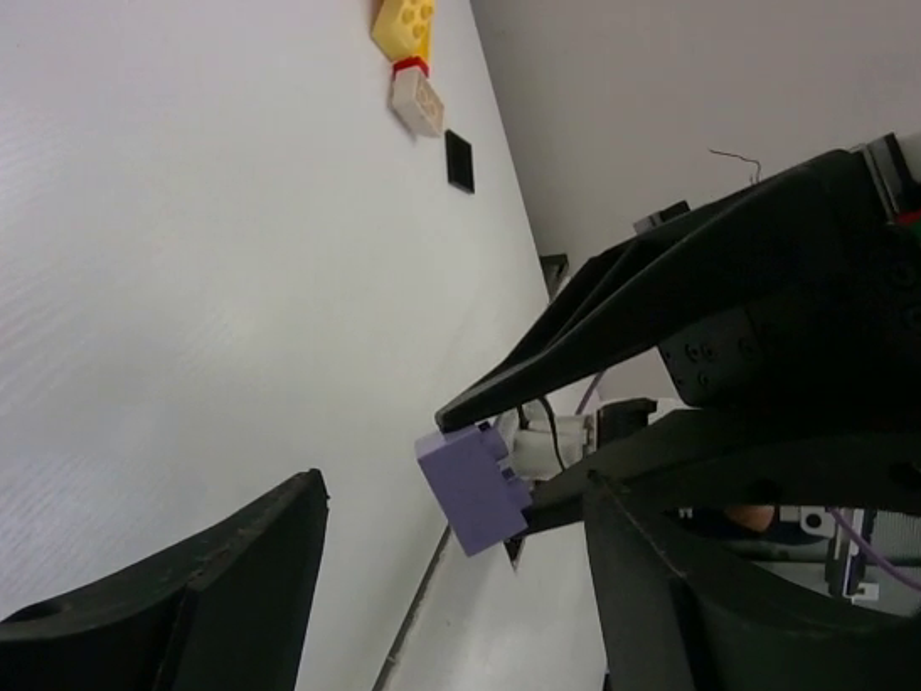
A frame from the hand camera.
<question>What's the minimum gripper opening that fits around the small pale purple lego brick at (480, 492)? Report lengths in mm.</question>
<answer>Approximately 21 millimeters</answer>
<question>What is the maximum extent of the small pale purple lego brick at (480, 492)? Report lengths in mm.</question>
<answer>Approximately 34 millimeters</answer>
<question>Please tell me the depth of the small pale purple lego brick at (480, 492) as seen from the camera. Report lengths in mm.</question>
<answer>Approximately 181 millimeters</answer>
